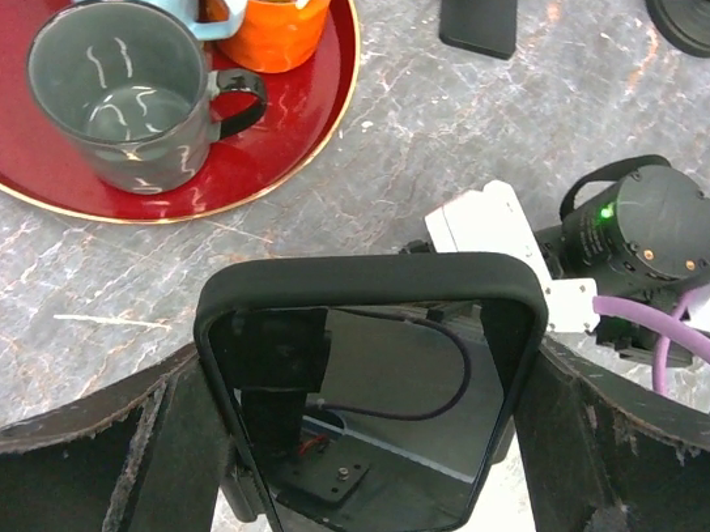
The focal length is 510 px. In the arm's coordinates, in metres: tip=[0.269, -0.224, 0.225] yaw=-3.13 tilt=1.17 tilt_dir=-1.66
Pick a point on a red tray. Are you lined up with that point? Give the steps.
Red tray: pixel (9, 144)
Spot straight below the gripper: (375, 328)
Offset right in the picture ~ -0.200 m
Offset up in the picture ~ 0.144 m
Picture right, in the arm's axes = (cos(yaw), sin(yaw)) = (cos(-3.13), sin(-3.13)) = (-1.000, -0.012)
Picture up, in the arm's axes = (-sin(yaw), cos(yaw)) = (0.012, -1.000)
Move = offset right * picture right + offset up * picture up = -0.200 * (-1.000, -0.012) + 0.144 * (0.012, -1.000) = (0.202, -0.142) m
Target = tip + move = (0.269, -0.224) + (0.202, -0.142) = (0.471, -0.366) m
Distance to move = sqrt(0.202**2 + (-0.142)**2) = 0.247 m
Lined up (within 0.02 m)? 0.247 >= 0.02, so no
